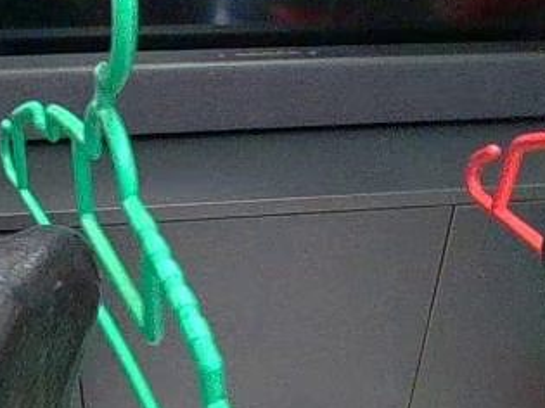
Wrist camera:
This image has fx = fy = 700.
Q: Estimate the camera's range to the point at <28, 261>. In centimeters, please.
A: 7.9
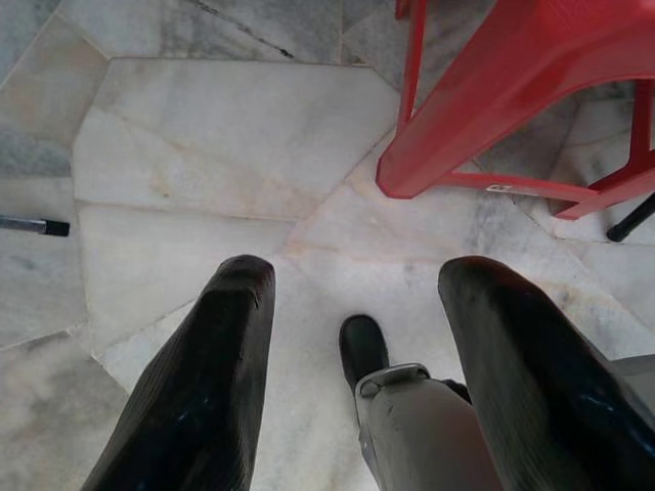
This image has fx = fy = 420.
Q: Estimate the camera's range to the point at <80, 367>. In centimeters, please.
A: 63.7
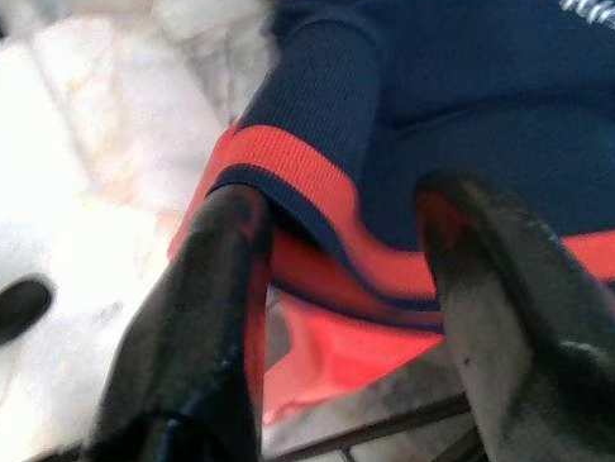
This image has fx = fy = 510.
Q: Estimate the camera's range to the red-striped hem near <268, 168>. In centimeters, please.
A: 9.5
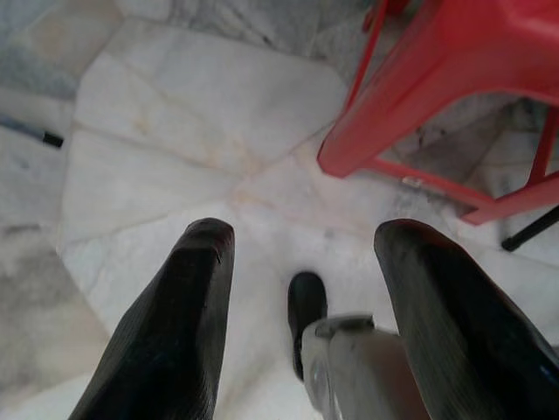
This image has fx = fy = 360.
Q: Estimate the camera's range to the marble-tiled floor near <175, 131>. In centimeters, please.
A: 68.0
